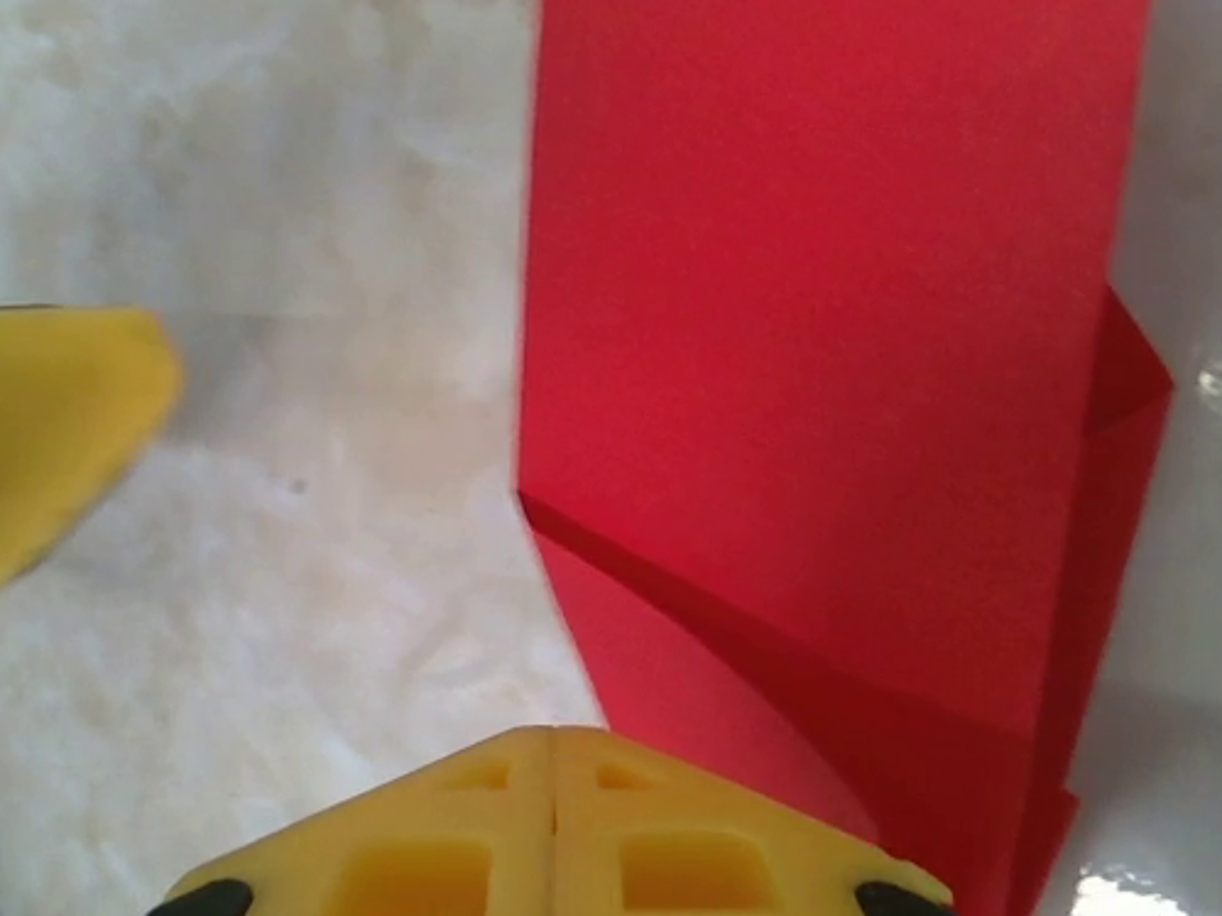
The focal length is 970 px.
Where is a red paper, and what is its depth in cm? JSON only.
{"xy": [838, 64], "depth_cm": 10.4}
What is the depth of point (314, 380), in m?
0.201
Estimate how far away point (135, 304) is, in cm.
25.3
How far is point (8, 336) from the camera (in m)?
0.159
